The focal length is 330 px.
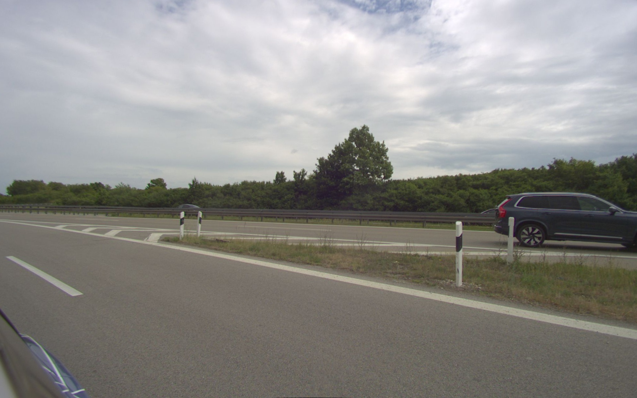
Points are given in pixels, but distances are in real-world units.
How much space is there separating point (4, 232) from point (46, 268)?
12814mm

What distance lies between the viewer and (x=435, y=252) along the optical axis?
9.13m

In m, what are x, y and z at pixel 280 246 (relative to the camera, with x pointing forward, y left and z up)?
(9.93, 0.99, -1.43)

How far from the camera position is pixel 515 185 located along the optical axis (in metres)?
35.7

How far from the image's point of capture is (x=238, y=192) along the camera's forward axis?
53124mm

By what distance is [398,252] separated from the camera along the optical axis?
9083 millimetres

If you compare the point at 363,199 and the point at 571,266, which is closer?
the point at 571,266

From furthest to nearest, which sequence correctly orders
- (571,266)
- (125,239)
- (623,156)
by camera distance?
(623,156)
(125,239)
(571,266)

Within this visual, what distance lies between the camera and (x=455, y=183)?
1531 inches

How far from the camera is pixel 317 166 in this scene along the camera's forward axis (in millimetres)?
46748

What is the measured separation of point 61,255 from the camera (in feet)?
30.5

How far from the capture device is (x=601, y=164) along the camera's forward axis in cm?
3509

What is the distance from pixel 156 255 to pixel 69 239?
7048 mm

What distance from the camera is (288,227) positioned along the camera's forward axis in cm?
1931

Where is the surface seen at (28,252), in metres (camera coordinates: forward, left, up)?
(9.96, 8.57, -1.61)

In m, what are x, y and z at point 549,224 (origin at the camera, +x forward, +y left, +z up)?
(10.40, -7.41, -0.81)

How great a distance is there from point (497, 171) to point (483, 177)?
7.50 ft

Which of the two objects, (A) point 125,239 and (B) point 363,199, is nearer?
(A) point 125,239

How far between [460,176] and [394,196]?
8262 millimetres

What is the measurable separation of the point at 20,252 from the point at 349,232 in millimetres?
12351

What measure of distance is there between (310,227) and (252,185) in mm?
35944

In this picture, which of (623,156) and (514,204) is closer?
(514,204)

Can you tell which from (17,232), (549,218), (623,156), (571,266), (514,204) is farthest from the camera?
(623,156)
